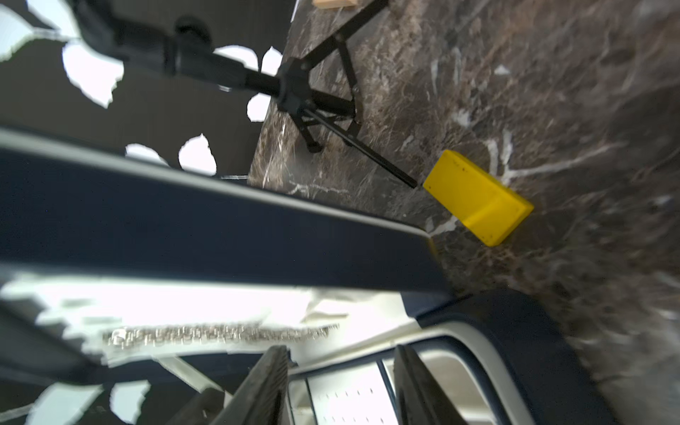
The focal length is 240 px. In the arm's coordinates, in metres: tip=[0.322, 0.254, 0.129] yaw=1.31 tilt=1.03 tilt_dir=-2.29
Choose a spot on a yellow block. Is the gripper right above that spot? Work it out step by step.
Yellow block: pixel (478, 198)
Spot straight below the gripper: (409, 323)
Error right in the picture ≈ 0.002 m
Error up in the picture ≈ 0.058 m
Picture right, in the arm's axes = (cos(yaw), sin(yaw)) = (cos(1.31), sin(1.31)) = (0.258, 0.966)
Picture up, in the arm's axes = (-sin(yaw), cos(yaw)) = (-0.966, 0.258)
Move = error right * picture right + error up * picture up = 0.002 * (0.258, 0.966) + 0.058 * (-0.966, 0.258) = (-0.056, 0.017) m
Target = tip + move = (0.322, 0.254) + (-0.056, 0.017) = (0.266, 0.271) m
Distance to move = sqrt((-0.056)^2 + 0.017^2) = 0.059 m
Lined up (within 0.02 m)? 0.059 >= 0.02, so no
